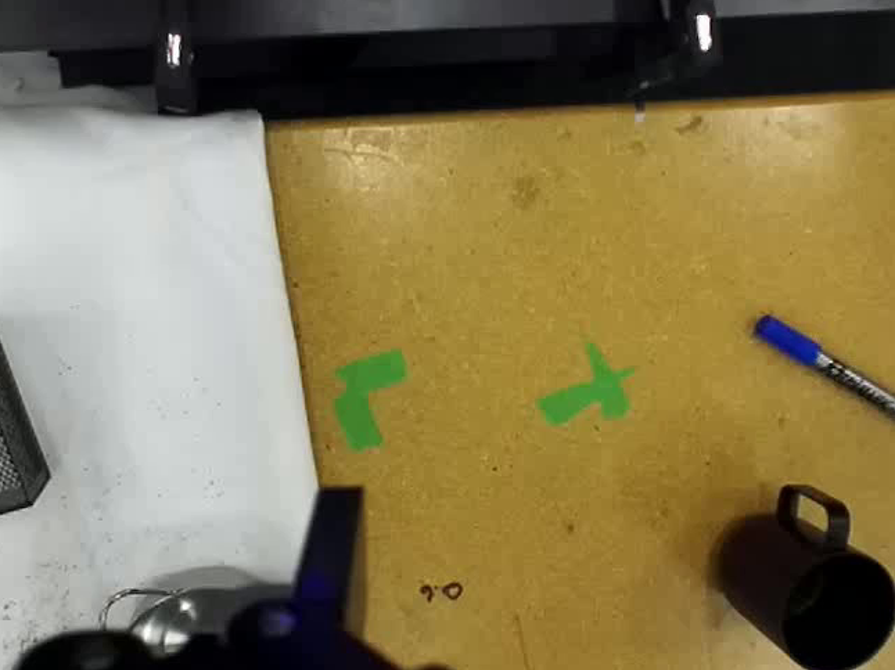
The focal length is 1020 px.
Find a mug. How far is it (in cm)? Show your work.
Location: (771, 568)
Opposite edges: (758, 515), (864, 662)
Size in the image = sqrt((864 - 758)^2 + (662 - 515)^2) = 181 px
Physical size ≈ 11.8 cm
Distance from the camera = focal length * physical size / size in the image = 1020 * 11.8 / 181 = 66.5 cm
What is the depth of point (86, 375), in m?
0.632
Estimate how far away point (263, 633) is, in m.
0.112
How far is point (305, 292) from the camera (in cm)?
65.5
